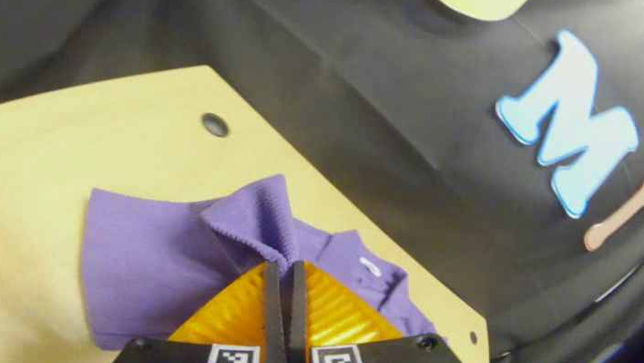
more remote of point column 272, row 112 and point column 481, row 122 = point column 272, row 112
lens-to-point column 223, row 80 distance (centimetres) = 60.4
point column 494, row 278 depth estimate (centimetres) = 64.9
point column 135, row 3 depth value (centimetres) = 58.6
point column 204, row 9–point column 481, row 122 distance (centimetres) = 70.5
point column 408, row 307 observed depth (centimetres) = 49.5
